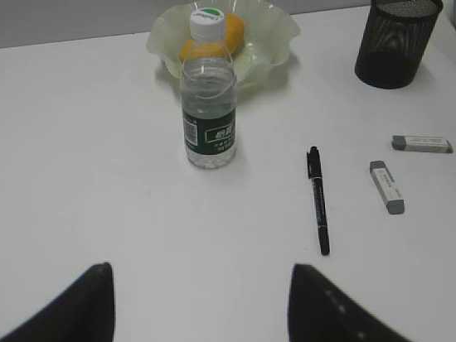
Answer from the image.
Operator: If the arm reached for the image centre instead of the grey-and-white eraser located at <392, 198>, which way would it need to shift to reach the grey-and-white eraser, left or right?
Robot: Right
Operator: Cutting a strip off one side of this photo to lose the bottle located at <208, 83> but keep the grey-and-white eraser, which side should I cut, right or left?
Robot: Left
